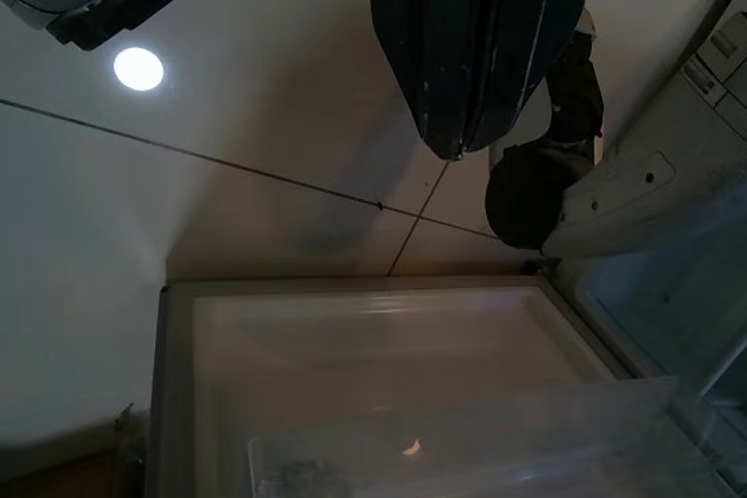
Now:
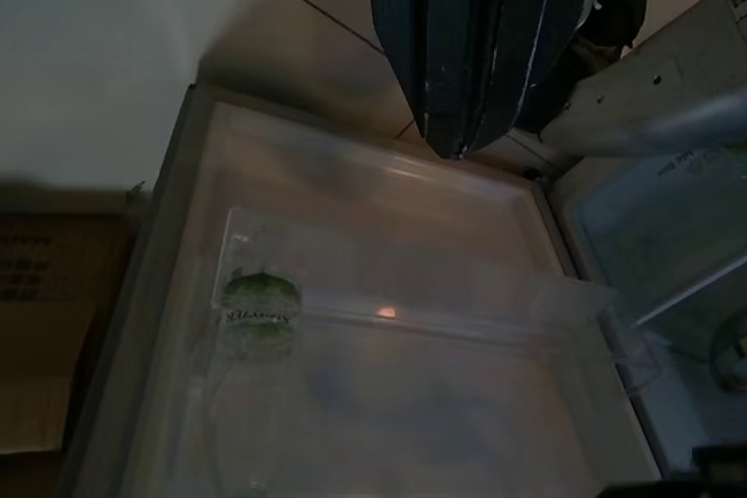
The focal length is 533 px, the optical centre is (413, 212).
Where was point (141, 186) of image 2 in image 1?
[130, 410]
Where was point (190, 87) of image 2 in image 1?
[163, 291]
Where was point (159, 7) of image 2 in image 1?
[111, 223]
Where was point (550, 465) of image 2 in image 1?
out of view
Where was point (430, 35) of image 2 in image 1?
on the gripper
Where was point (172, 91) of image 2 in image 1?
[142, 302]
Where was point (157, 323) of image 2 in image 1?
out of view
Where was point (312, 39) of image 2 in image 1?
[277, 207]
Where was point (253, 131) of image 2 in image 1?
[239, 317]
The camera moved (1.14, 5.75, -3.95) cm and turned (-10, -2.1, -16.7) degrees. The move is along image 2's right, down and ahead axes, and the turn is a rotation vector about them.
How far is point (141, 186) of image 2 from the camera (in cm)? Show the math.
Match in image 1: (130, 410)
Lens distortion: small
Without the rotation = (130, 410) rotated by (10, 2.1, 16.7) degrees = (134, 228)
Disparity in y = 228 - 186 = 42 px
Pixels from centre = 228 - 212 = 16 px
Depth = (focal length × move down - pixels from centre × move ahead) / disparity = (533 × 5.75 - 16 × (-3.95)) / 42 = (3064.75 - (-63.2)) / 42 = 3127.95 / 42 = 74.5 cm
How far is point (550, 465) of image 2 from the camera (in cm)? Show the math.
Match in image 1: out of view, so can't triangulate
Estimated depth ≈ 51.3 cm
